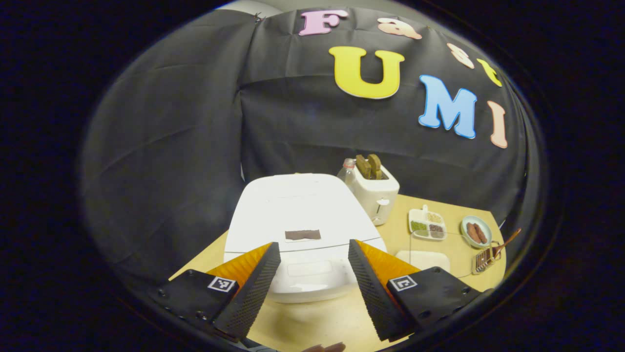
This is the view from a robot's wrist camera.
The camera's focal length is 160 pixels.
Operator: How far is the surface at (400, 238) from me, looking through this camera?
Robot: Estimated at 0.421 m.
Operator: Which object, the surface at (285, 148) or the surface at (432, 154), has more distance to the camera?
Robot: The more distant is the surface at (285, 148).
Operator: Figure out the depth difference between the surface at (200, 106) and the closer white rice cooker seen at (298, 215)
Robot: Approximately 0.282 m.
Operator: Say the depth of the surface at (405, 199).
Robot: The surface at (405, 199) sits about 0.622 m away.
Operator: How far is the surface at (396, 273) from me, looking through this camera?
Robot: About 0.074 m.
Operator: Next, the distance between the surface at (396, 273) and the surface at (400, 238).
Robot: Close to 0.447 m.
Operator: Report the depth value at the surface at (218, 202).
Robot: Depth: 0.784 m.
